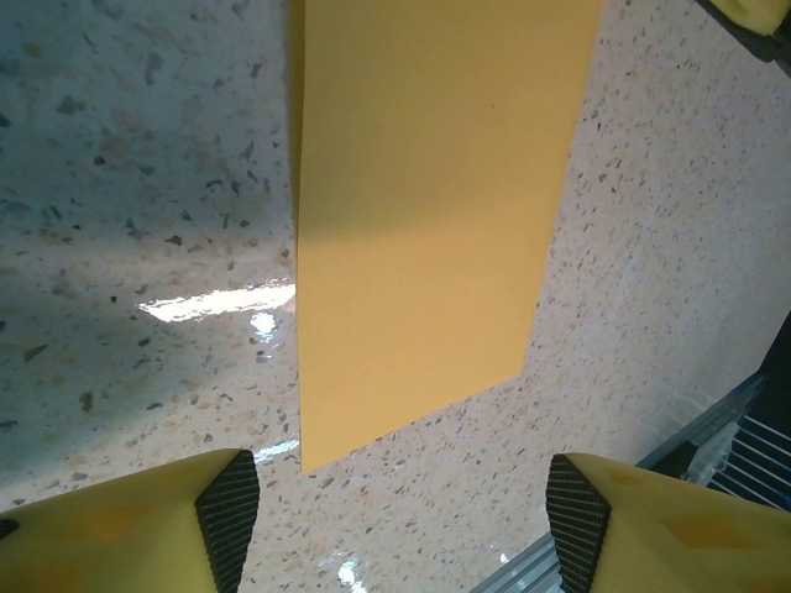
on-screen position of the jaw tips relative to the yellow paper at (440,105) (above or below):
Below.
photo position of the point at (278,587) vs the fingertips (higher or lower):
Lower.
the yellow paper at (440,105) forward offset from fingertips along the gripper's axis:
5.6 centimeters.
